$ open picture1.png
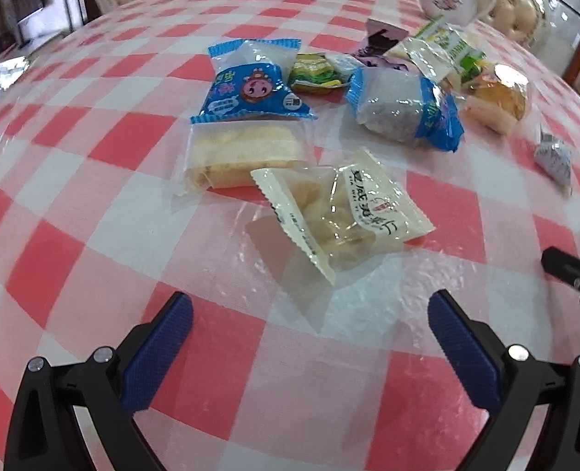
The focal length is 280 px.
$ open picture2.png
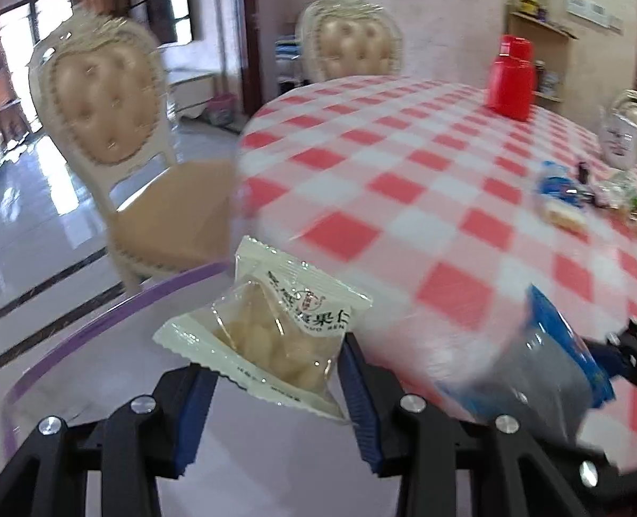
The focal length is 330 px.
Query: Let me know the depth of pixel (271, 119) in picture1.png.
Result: It's about 6.3 inches away.
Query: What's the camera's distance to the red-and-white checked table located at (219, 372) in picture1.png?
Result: Depth: 4.2 inches.
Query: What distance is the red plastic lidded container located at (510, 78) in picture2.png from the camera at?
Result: About 25.3 inches from the camera.
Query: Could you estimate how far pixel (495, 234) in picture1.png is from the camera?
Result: Estimated at 5.7 inches.
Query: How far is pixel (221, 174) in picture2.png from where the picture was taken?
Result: Its depth is about 37.2 inches.
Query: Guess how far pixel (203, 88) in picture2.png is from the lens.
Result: It's about 102.8 inches away.
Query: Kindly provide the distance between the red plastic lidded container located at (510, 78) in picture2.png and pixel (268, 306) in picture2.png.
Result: It comes to 34.9 inches.
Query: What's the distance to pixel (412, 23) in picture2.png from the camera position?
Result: Estimated at 50.4 inches.
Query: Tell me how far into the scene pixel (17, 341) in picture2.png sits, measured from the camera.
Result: It's 36.4 inches away.
